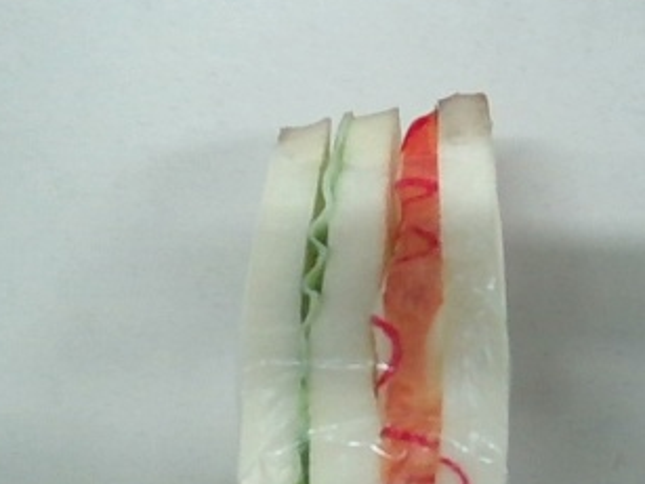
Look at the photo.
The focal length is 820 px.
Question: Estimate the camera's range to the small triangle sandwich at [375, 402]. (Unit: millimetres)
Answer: 135

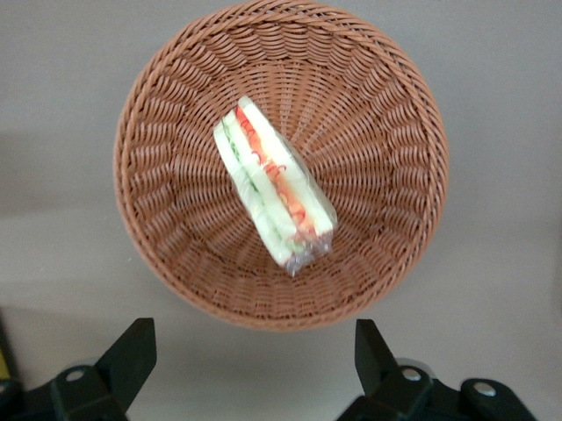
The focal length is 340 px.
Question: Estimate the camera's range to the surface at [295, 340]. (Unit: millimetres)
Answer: 410

